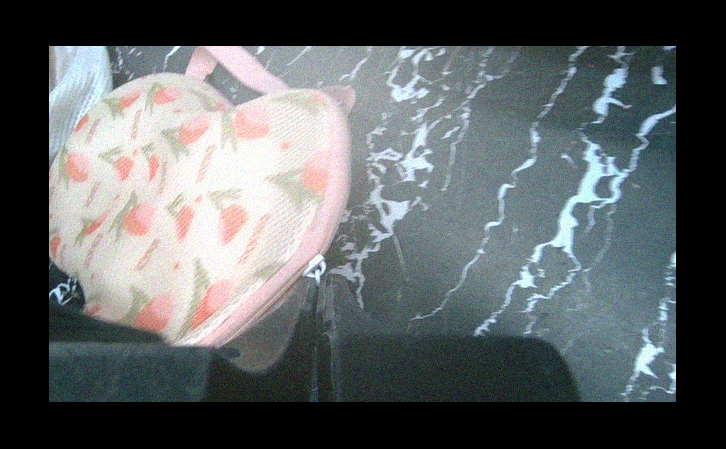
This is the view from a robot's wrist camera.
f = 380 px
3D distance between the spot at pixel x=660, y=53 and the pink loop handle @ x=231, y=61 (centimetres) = 28.7
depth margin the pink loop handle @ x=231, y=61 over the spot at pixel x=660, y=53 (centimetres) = 8.7
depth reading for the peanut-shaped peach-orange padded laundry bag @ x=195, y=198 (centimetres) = 19.6
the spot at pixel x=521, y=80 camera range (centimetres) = 24.2
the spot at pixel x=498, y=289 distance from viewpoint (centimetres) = 22.1
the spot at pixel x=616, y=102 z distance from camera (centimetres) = 22.3
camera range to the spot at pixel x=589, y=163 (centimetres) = 22.1
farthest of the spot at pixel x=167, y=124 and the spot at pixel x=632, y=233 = spot at pixel x=167, y=124
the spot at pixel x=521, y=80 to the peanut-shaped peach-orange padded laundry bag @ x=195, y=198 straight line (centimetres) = 20.4
